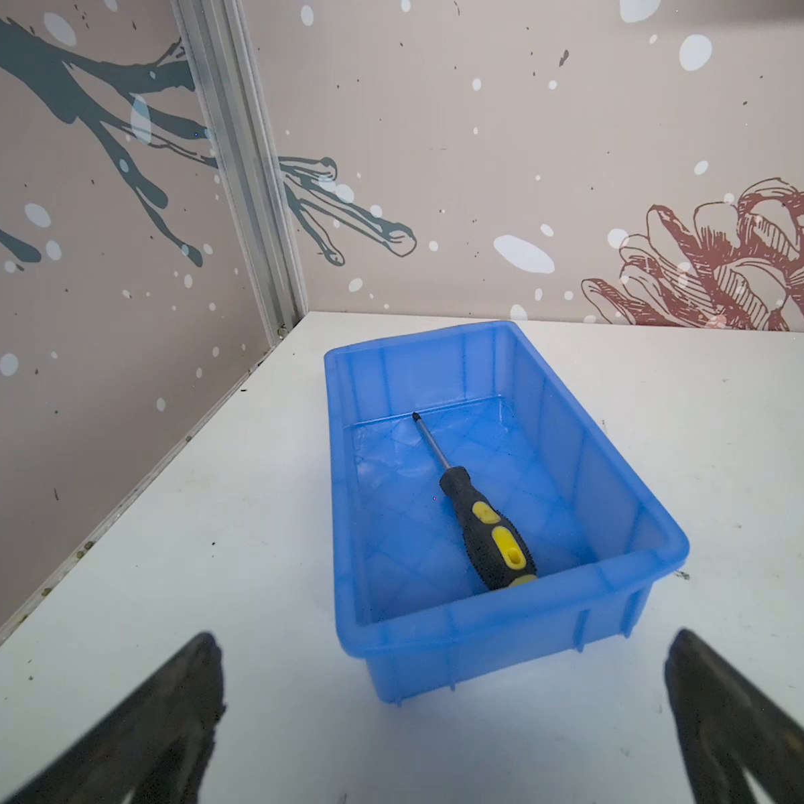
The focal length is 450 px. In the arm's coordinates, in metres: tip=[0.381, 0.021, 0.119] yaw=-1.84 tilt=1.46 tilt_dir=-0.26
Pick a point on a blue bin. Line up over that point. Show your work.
Blue bin: pixel (422, 621)
Where the gripper would land: below the image
Error right in the image ≈ -0.006 m
Error up in the image ≈ 0.038 m
Image right, in the arm's axes = (cos(yaw), sin(yaw)) = (cos(-1.84), sin(-1.84)) = (-0.266, -0.964)
Image up, in the arm's axes = (-sin(yaw), cos(yaw)) = (0.964, -0.266)
Move = error right × image right + error up × image up = -0.006 × (-0.266, -0.964) + 0.038 × (0.964, -0.266) = (0.038, -0.004) m
New position = tip + move = (0.381, 0.021) + (0.038, -0.004) = (0.419, 0.017) m
Distance to move = √(0.038² + (-0.004)²) = 0.038 m
Lined up already (within 0.02 m)? 0.038 ≥ 0.02, so no
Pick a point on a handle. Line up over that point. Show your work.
Handle: pixel (502, 562)
Where the gripper would land: below the image
Error right in the image ≈ 0.028 m
Error up in the image ≈ 0.080 m
Image right, in the arm's axes = (cos(yaw), sin(yaw)) = (cos(-1.84), sin(-1.84)) = (-0.266, -0.964)
Image up, in the arm's axes = (-sin(yaw), cos(yaw)) = (0.964, -0.266)
Move = error right × image right + error up × image up = 0.028 × (-0.266, -0.964) + 0.080 × (0.964, -0.266) = (0.070, -0.048) m
New position = tip + move = (0.381, 0.021) + (0.070, -0.048) = (0.451, -0.027) m
Distance to move = √(0.070² + (-0.048)²) = 0.085 m
Lined up already (within 0.02 m)? 0.085 ≥ 0.02, so no
